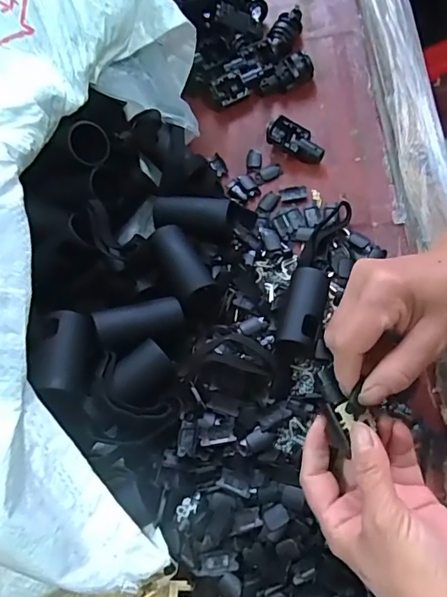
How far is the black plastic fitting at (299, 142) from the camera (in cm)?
42.1
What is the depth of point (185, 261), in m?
0.350
